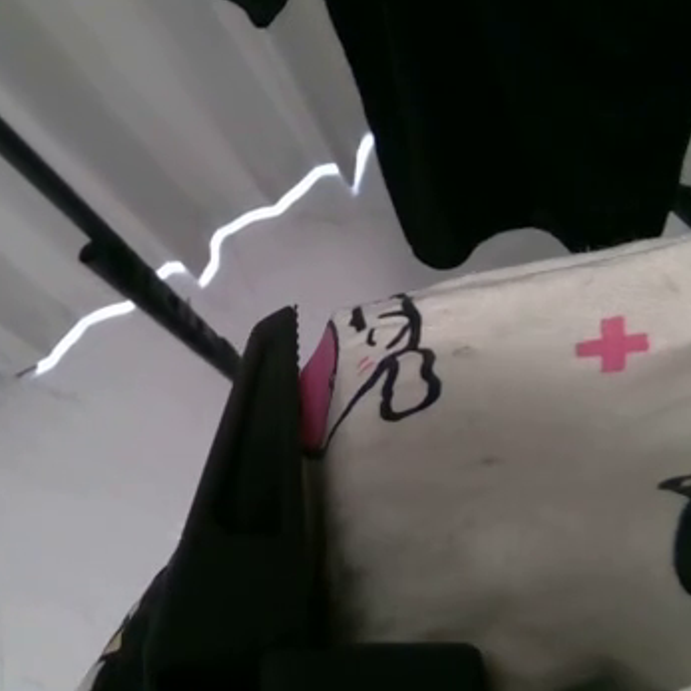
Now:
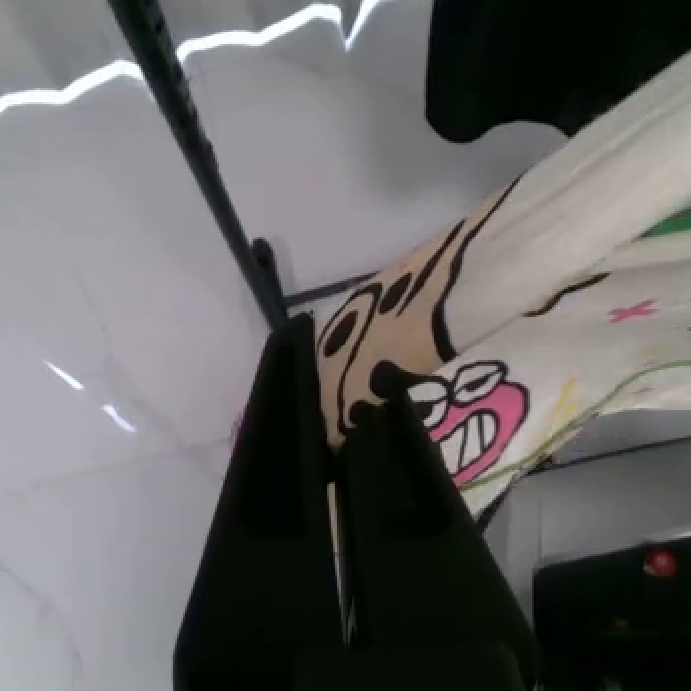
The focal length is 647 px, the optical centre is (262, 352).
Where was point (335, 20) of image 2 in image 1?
[337, 174]
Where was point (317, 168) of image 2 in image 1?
[356, 306]
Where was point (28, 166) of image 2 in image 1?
[112, 373]
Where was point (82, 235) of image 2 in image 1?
[167, 422]
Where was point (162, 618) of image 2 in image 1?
out of view
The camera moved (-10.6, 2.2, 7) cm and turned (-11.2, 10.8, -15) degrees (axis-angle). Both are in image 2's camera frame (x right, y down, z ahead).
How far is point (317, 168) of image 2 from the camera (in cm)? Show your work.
Match in image 1: (356, 306)
Lens distortion: small
With the camera's turn undone = (356, 306) rotated by (11.2, -10.8, 15) degrees = (261, 189)
Disparity in x = 261 - 317 = -56 px
Pixels from centre = 261 - 262 = -1 px
Depth = (focal length × move right - pixels from centre × move ahead) / disparity = (647 × (-10.6) - (-1) × 7) / (-56) = (-6858.2 - (-7)) / (-56) = -6851.2 / (-56) = 122.3 cm
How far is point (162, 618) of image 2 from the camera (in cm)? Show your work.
Match in image 1: out of view, so can't triangulate
Depth ≈ 97.6 cm
